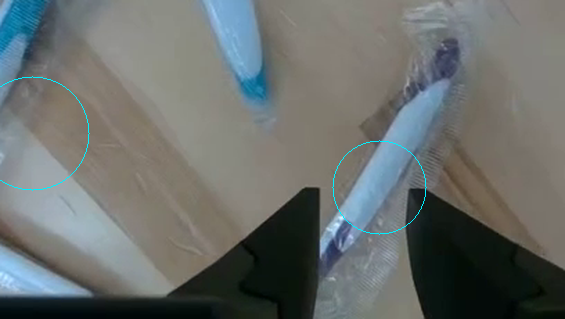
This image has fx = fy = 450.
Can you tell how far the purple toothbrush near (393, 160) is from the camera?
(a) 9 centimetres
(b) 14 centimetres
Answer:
(b) 14 centimetres
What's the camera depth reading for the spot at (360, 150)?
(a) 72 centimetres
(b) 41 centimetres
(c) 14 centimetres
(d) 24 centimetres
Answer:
(c) 14 centimetres
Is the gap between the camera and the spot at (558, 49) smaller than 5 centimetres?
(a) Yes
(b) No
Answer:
(b) No
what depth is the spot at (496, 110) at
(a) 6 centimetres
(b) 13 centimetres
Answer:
(b) 13 centimetres
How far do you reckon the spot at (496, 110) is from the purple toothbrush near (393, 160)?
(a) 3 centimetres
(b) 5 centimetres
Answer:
(a) 3 centimetres
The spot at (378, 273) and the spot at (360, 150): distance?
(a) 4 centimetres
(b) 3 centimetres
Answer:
(a) 4 centimetres
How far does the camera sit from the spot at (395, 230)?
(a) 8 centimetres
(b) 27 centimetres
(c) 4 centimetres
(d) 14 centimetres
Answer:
(d) 14 centimetres
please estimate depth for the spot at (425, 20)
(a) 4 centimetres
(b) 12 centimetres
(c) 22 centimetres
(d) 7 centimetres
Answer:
(b) 12 centimetres
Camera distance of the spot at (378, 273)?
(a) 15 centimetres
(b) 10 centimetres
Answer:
(a) 15 centimetres
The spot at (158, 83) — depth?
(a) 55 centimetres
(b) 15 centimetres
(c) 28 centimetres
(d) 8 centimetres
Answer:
(b) 15 centimetres
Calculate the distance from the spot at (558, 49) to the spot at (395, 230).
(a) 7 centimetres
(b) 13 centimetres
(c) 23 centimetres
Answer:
(a) 7 centimetres
